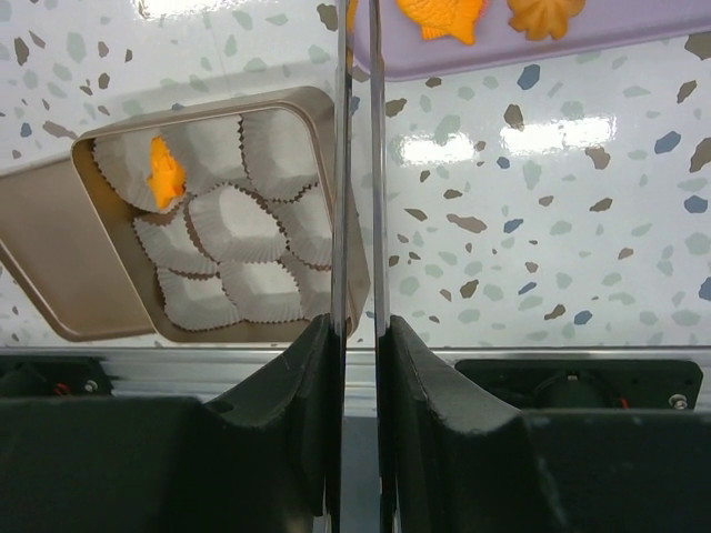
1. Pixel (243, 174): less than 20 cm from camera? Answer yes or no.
no
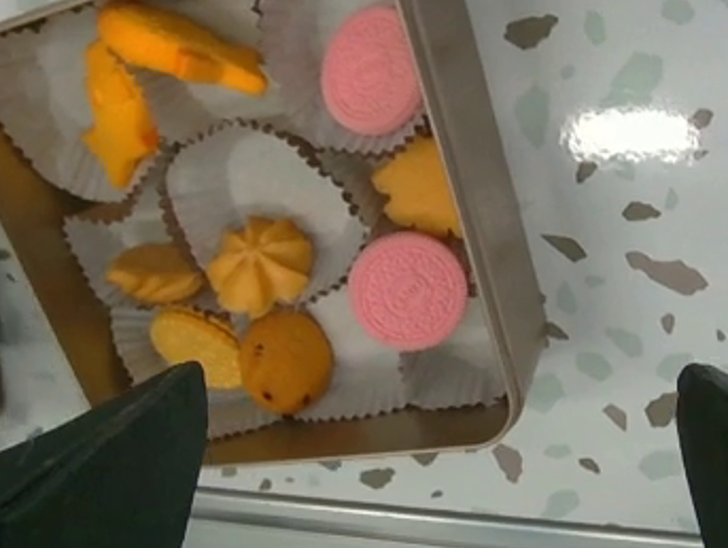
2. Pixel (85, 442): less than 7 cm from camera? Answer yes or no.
no
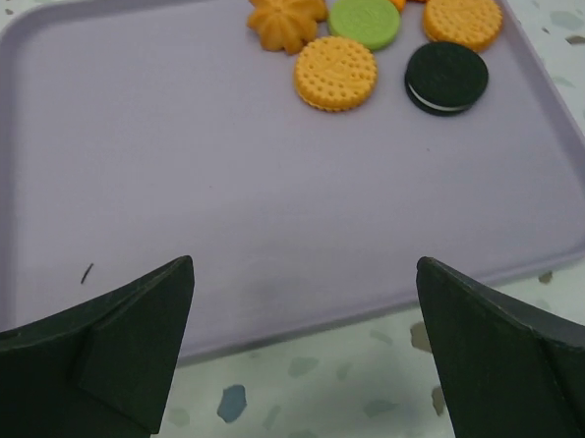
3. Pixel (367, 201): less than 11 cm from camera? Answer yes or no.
no
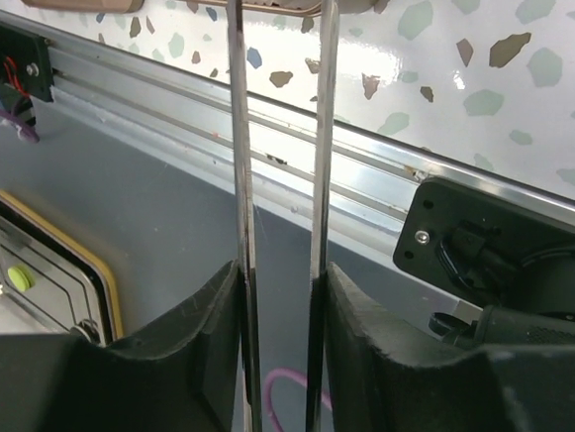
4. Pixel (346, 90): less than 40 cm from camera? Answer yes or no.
yes
